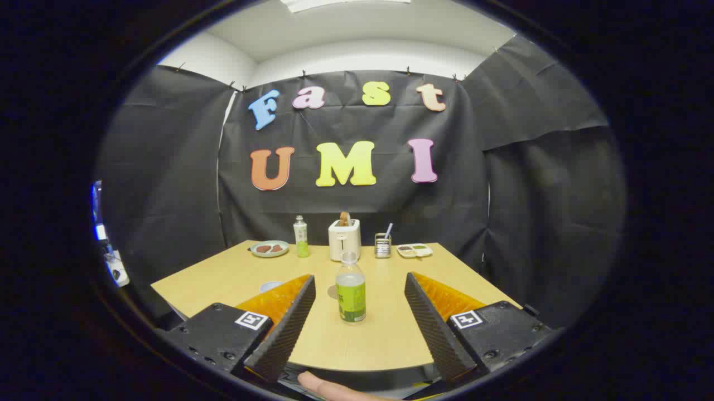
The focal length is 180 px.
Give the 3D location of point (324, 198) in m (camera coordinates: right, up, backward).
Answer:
(-0.213, 0.037, -1.006)

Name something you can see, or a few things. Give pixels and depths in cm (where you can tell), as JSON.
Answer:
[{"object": "white toaster", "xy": [343, 239], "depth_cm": 71.3}, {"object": "table", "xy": [390, 340]}, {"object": "pale green plate", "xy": [270, 248], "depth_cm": 80.8}]

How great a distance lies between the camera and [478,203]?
98.7 centimetres

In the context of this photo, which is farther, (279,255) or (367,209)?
(367,209)

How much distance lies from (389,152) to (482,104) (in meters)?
0.811

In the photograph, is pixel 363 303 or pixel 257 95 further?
pixel 257 95

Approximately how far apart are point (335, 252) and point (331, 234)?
0.089m

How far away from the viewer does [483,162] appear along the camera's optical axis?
0.974 m

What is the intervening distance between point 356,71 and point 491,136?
107.8 centimetres

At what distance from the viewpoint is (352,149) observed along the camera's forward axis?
100.8 cm

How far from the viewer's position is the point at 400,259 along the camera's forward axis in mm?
730

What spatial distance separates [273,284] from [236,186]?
93.8 cm

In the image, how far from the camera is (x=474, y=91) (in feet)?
2.724

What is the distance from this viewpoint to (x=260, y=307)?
80 mm

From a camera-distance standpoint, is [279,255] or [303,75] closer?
[279,255]

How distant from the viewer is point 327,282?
0.535 meters

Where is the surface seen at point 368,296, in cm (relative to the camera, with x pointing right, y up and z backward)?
(1.8, -30.2, -44.8)

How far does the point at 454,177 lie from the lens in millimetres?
1002
